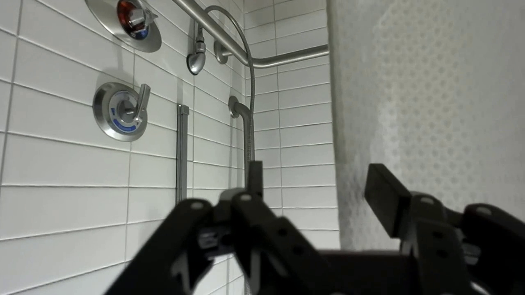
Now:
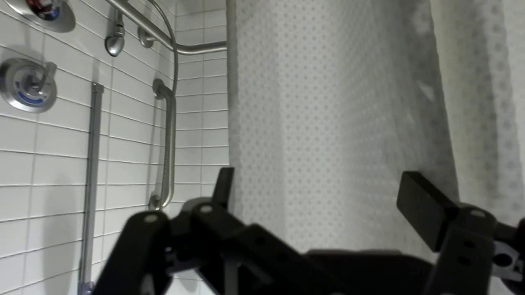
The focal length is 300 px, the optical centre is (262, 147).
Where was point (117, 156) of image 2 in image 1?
[201, 182]
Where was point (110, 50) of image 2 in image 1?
[192, 68]
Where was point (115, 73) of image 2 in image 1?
[196, 92]
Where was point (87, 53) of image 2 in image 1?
[171, 73]
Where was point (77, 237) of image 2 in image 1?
hidden
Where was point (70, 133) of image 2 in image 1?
[160, 161]
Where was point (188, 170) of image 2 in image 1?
[268, 193]
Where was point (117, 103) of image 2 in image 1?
[199, 125]
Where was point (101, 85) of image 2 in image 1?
[187, 106]
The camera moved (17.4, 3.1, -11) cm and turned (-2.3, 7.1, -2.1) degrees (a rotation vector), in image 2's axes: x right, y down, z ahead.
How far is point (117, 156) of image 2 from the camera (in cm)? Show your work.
Match in image 1: (201, 182)
Lens distortion: small
With the camera's turn undone = (201, 182) rotated by (2.3, -7.1, 2.1) degrees = (160, 168)
Parallax in x = 160 − 117 = 43 px
Pixels from centre = 160 − 262 = -102 px
Depth = (focal length × move right − pixels from centre × move ahead) ÷ parallax = (300 × 17.4 − (-102) × (-11)) ÷ 43 = (5220 − 1122) ÷ 43 = 4098 ÷ 43 = 95.3 cm
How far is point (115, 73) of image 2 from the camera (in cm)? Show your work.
Match in image 1: (196, 92)
Lens distortion: small
With the camera's turn undone = (196, 92) rotated by (2.3, -7.1, 2.1) degrees = (157, 74)
Parallax in x = 157 − 115 = 42 px
Pixels from centre = 157 − 262 = -105 px
Depth = (focal length × move right − pixels from centre × move ahead) ÷ parallax = (300 × 17.4 − (-105) × (-11)) ÷ 42 = (5220 − 1155) ÷ 42 = 4065 ÷ 42 = 96.8 cm
